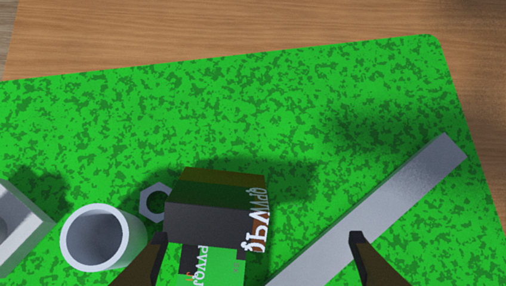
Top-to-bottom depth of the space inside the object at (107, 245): 7 centimetres
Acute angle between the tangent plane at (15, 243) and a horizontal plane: 0 deg
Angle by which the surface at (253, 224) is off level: 29 deg
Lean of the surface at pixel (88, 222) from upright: 0 deg
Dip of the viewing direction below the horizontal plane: 73 deg
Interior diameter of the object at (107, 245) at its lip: 4 centimetres
